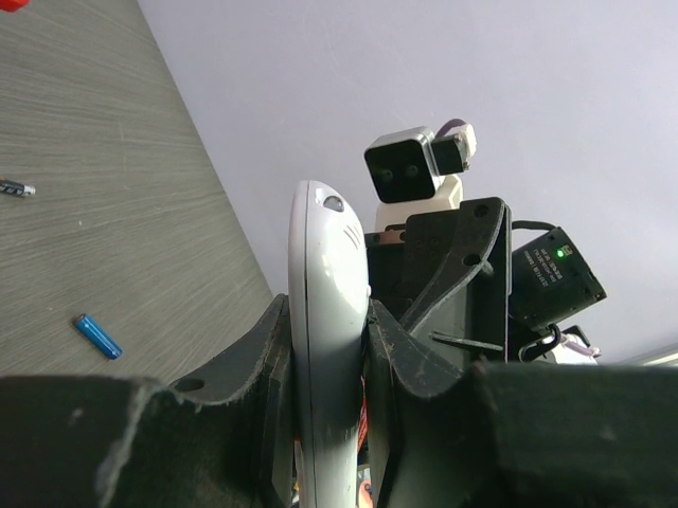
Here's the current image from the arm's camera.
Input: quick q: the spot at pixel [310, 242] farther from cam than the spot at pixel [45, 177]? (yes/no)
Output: no
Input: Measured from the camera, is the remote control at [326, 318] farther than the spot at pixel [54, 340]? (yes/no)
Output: no
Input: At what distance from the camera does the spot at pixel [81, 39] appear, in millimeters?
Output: The spot at pixel [81, 39] sits about 463 mm away.
